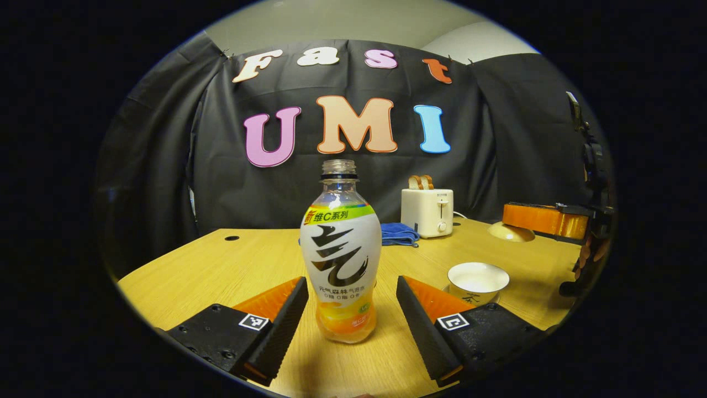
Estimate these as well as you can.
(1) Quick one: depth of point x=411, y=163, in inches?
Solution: 30
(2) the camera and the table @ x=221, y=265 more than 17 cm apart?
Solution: Yes
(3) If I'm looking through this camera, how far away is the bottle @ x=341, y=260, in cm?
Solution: 11
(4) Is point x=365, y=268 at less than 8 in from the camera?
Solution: Yes
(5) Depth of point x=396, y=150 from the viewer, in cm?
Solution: 74
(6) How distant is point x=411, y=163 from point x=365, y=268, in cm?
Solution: 74
